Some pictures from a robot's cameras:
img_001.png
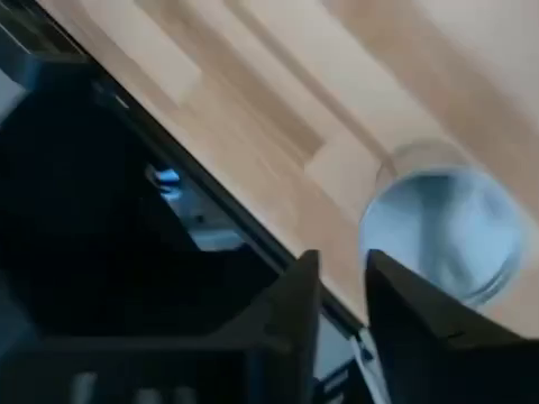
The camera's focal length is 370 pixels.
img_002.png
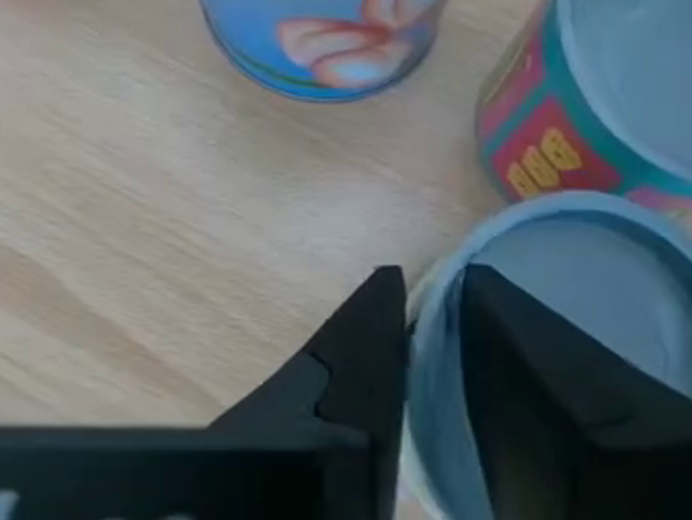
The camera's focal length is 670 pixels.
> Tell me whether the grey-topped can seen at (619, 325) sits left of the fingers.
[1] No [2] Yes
[1]
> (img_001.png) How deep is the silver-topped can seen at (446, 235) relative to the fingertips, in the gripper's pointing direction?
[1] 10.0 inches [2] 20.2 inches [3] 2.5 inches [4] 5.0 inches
[4]
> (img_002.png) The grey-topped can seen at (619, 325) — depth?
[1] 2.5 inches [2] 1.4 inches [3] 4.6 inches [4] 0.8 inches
[3]
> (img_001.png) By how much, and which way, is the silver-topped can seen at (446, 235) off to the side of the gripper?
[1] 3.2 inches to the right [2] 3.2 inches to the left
[1]
